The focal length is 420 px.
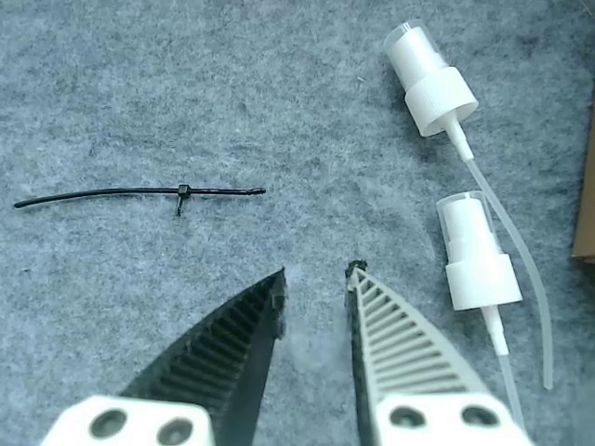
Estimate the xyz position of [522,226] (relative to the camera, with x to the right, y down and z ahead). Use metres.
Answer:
(0.087, 0.001, 0.163)

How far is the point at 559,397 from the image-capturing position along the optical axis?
153 mm

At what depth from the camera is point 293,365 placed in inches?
6.45

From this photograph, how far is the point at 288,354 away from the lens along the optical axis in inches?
6.48

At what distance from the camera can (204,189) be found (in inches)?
6.89

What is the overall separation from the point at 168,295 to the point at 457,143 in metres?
0.128

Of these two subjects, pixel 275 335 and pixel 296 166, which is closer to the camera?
pixel 275 335

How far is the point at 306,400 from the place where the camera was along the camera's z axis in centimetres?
16.1

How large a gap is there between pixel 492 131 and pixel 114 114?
0.161 metres

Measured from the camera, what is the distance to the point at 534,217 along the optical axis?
0.163 meters

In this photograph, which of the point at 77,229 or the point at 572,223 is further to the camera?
the point at 77,229

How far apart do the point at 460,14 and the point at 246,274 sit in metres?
0.141

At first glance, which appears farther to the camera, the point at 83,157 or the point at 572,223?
the point at 83,157

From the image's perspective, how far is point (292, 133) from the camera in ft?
0.582

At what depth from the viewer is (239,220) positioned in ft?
0.572

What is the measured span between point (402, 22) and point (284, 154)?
0.248 ft

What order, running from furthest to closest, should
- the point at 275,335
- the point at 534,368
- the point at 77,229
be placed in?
the point at 77,229
the point at 534,368
the point at 275,335

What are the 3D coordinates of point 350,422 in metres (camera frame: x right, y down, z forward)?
(0.020, 0.075, 0.158)

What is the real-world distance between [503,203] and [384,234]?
0.156 ft

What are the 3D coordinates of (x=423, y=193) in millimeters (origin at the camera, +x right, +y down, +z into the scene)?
(51, -12, 168)

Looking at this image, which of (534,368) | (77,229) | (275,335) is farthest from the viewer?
(77,229)

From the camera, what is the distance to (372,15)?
0.181 metres

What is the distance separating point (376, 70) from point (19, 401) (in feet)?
0.665
